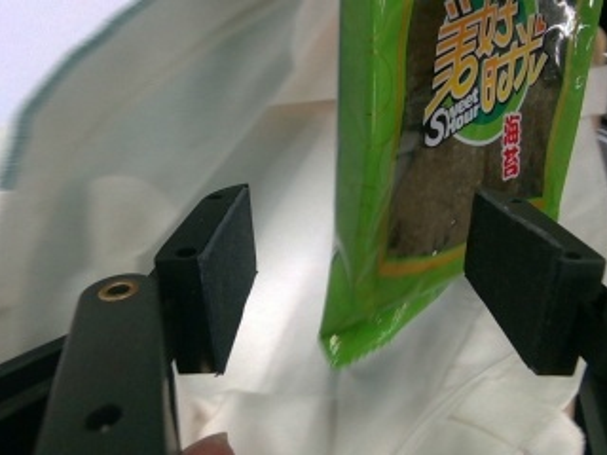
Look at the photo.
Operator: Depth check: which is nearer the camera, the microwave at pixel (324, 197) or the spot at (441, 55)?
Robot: I don't see any microwave in this image.
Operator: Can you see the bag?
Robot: yes
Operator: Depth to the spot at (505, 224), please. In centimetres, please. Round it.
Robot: 9 cm
